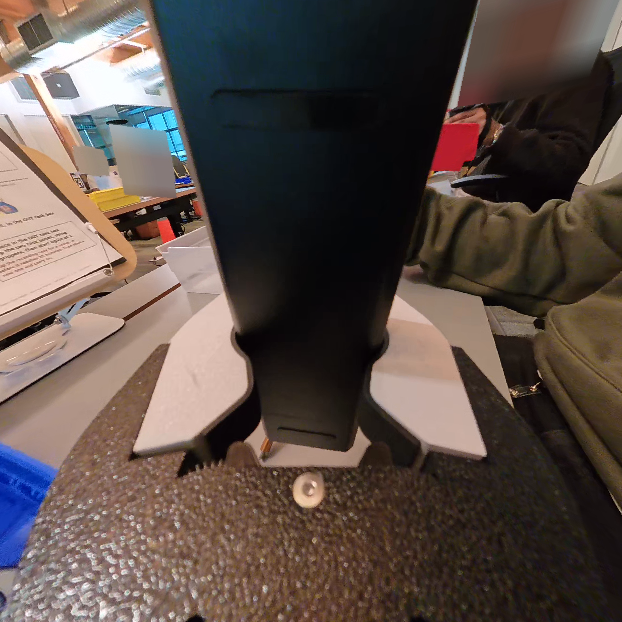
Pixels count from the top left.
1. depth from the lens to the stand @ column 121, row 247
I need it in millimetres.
447mm
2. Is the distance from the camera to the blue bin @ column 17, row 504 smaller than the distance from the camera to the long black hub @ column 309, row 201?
nope
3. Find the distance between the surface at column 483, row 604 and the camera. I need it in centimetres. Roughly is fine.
4cm
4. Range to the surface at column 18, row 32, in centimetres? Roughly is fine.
359cm
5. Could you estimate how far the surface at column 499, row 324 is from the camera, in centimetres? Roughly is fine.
128cm
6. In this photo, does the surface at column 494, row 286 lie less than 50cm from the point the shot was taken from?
yep
